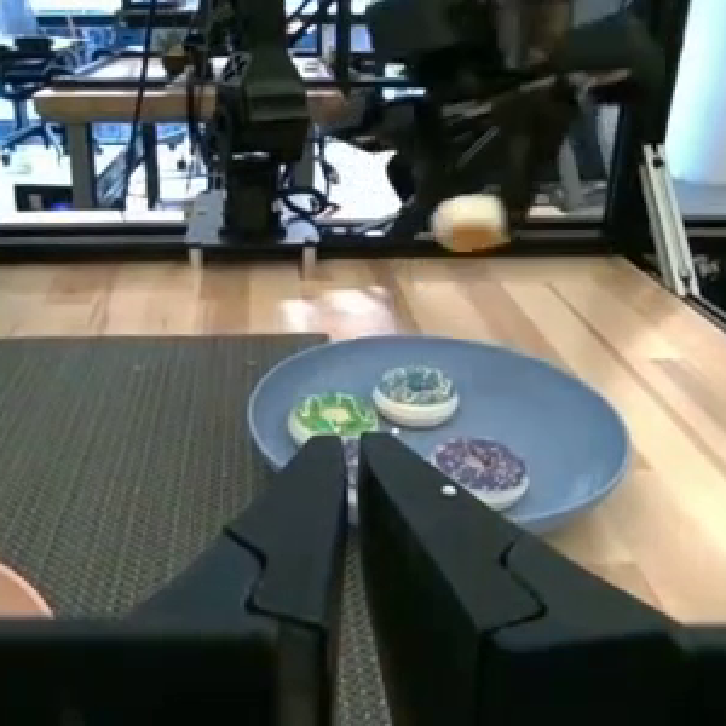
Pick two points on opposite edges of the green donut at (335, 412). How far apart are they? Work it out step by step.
True span: about 4.4 cm
Opposite edges: (291, 415), (373, 415)
Span in the image = 373 - 291 = 82 px
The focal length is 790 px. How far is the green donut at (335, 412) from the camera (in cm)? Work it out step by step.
Distance = focal length * true span / span in the image = 790 * 4.4 / 82 = 42.4 cm
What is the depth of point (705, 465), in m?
0.41
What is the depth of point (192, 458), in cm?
40.9
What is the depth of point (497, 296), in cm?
62.5
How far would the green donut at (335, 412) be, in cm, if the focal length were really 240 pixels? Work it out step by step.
Distance = focal length * true span / span in the image = 240 * 4.4 / 82 = 12.9 cm
